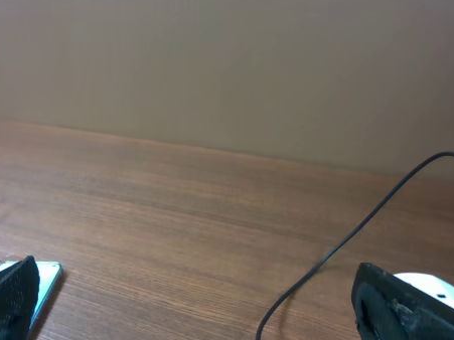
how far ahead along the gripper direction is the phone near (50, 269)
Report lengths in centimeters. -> 18.3 centimeters
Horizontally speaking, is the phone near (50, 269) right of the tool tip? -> no
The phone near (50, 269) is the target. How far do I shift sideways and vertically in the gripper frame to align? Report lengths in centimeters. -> 15.0 centimeters left and 17.1 centimeters down
